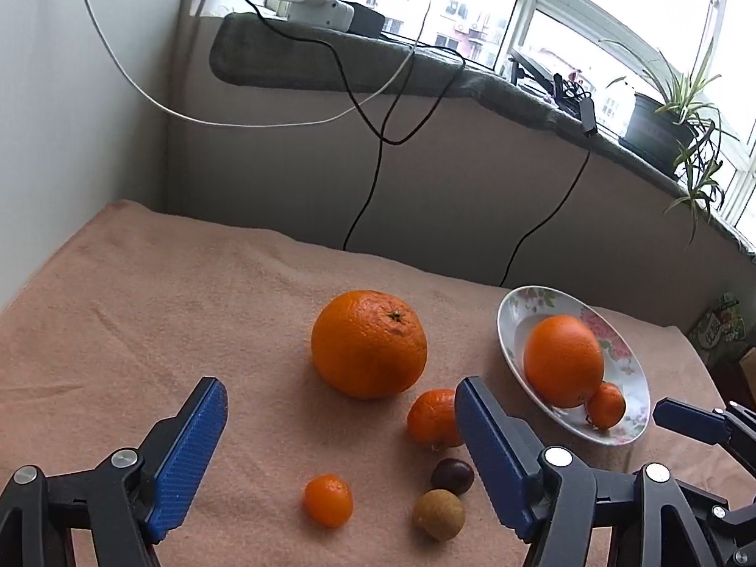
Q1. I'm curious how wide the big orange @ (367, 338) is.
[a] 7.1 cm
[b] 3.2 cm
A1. a

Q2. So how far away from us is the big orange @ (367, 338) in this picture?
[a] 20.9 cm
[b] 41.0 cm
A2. a

